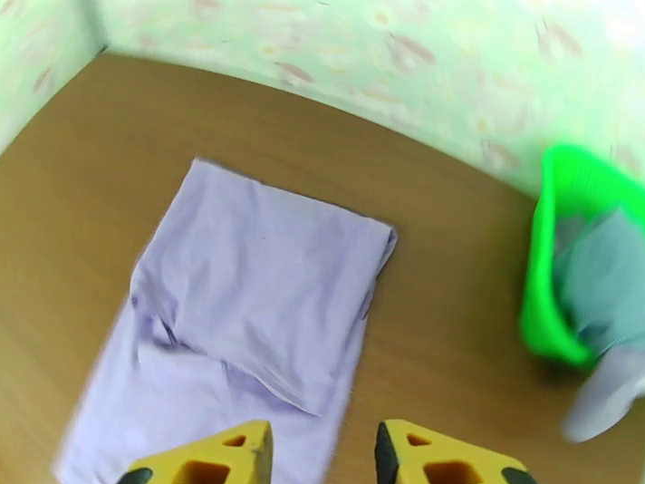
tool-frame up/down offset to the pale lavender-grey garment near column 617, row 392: Down: 13.2cm.
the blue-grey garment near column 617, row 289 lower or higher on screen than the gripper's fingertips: Higher.
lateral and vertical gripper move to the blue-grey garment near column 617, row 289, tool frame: Right: 23.7cm; down: 7.2cm.
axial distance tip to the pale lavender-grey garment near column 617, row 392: 8.1cm.
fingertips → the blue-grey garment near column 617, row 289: 28.8cm.
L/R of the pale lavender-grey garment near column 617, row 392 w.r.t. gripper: Right.
